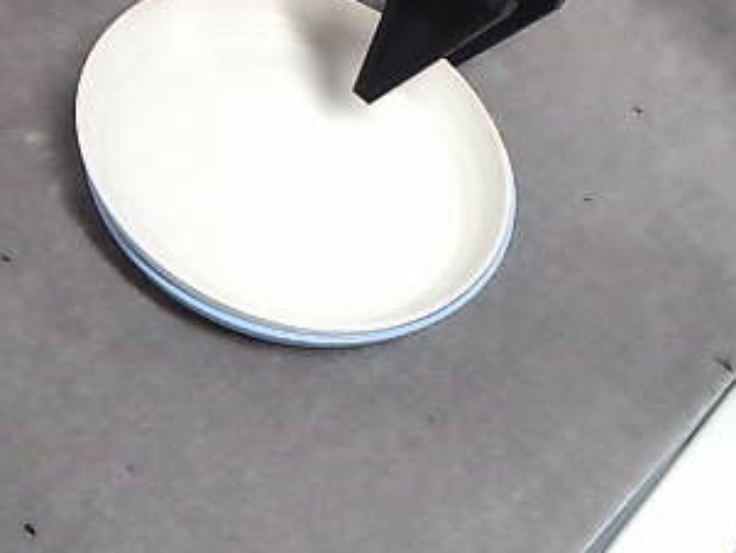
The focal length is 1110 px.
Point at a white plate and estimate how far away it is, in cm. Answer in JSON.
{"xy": [297, 211], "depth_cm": 50.5}
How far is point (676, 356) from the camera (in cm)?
51.8
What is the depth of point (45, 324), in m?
0.455
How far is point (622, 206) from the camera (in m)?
0.567
